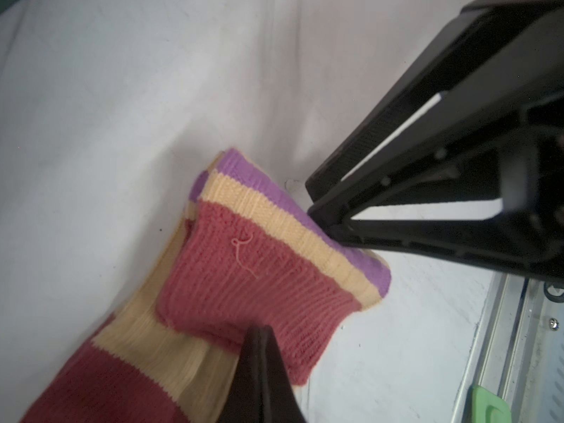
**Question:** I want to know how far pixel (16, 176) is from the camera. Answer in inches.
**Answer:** I'd estimate 3.2 in.

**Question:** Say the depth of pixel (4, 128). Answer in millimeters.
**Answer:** 80 mm or so.

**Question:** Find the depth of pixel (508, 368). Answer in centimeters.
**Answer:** Roughly 20.4 cm.

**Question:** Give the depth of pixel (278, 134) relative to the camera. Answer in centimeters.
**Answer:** Close to 13.4 cm.

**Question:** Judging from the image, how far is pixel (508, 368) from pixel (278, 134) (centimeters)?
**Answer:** It comes to 24.5 cm.

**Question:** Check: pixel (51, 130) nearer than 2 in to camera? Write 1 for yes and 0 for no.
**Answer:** 0

